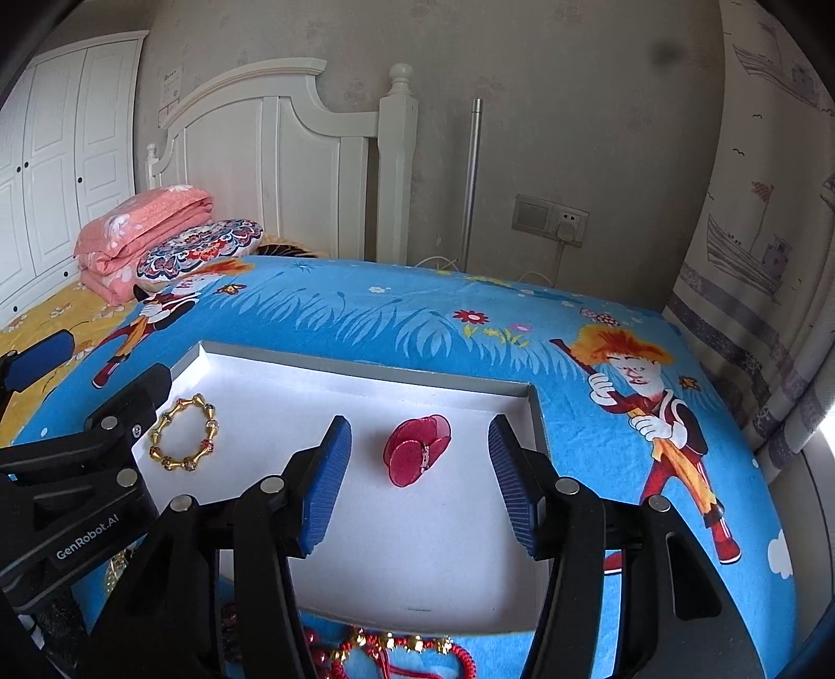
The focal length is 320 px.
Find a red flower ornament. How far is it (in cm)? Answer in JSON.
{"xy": [416, 448], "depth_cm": 17.7}
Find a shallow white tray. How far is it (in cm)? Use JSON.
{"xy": [366, 374], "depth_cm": 24.2}
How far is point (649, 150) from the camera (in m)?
0.485
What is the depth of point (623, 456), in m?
0.211
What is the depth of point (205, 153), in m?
0.886
